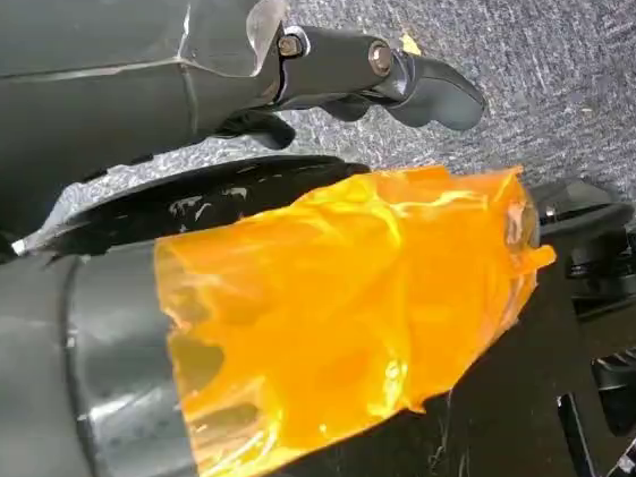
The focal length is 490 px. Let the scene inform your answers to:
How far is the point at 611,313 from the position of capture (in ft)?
0.55

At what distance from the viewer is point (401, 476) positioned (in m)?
0.12

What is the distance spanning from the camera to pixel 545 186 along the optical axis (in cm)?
53.2

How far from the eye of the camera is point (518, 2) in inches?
20.91

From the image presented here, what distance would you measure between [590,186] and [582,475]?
1.417 feet

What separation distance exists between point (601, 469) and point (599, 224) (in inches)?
3.41

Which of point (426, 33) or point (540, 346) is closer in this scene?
point (540, 346)

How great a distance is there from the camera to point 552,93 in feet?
1.72

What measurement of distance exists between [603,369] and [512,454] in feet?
0.26

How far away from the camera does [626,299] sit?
0.18 metres

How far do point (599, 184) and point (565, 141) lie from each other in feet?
0.20

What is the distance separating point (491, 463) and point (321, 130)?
593 mm

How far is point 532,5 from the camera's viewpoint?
0.52m

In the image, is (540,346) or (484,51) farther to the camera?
(484,51)

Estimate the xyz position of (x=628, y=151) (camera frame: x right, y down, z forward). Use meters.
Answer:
(0.330, -0.093, 0.491)

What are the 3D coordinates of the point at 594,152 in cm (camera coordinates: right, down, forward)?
(30.3, -9.5, 50.9)

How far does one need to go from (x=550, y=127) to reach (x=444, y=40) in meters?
0.17

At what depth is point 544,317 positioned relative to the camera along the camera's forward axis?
0.502 feet

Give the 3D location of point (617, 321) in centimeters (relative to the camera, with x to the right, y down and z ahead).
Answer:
(10.8, 3.0, 16.6)

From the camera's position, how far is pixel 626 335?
0.546 feet
